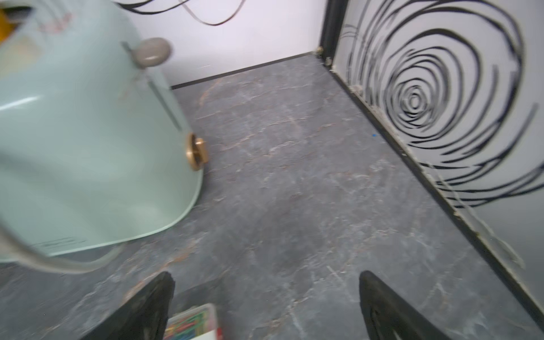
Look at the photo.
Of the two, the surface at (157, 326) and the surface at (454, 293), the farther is the surface at (454, 293).
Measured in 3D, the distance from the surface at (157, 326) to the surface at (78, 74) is 11.7 cm.
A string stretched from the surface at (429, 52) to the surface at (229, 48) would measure 31.5 cm.
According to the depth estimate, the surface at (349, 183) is 23.5 cm from the camera.
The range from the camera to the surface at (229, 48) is 36.4 cm.
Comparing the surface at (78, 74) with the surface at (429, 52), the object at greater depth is the surface at (429, 52).
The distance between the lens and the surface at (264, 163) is 25.5 cm.
